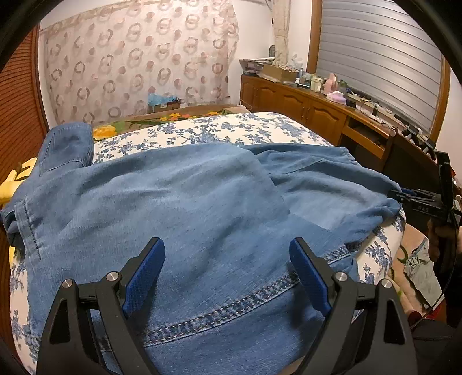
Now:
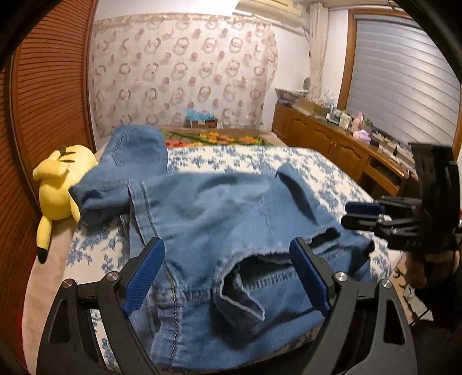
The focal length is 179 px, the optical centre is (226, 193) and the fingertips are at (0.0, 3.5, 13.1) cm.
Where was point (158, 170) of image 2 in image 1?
[66, 171]
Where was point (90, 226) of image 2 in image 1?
[22, 250]
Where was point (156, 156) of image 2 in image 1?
[72, 155]
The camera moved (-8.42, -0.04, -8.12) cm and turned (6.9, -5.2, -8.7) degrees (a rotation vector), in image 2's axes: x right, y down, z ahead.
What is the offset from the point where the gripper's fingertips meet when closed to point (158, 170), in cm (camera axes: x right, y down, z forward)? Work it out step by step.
Same point in image 1: (66, 171)
Lens distortion: too large to triangulate
Depth by eye ≈ 26.8 cm
Right of the camera ≈ -10.7 cm
Down from the camera ≈ -3.7 cm
From the fingertips = (right, down, depth) - fingertips = (-10.7, -3.7, 26.8) - (0.0, 3.5, 13.1) = (-10.7, -7.2, 13.7) cm
Between the fingers? no
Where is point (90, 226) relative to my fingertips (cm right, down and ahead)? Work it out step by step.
Same point in image 1: (22, 250)
Lens distortion: too large to triangulate
Depth by eye ≈ 21.1 cm
Right of the camera ≈ -20.7 cm
Down from the camera ≈ 4.9 cm
From the fingertips = (right, down, depth) - fingertips = (-20.7, 4.9, 21.1) - (0.0, 3.5, 13.1) = (-20.7, 1.4, 8.0) cm
Between the fingers? no
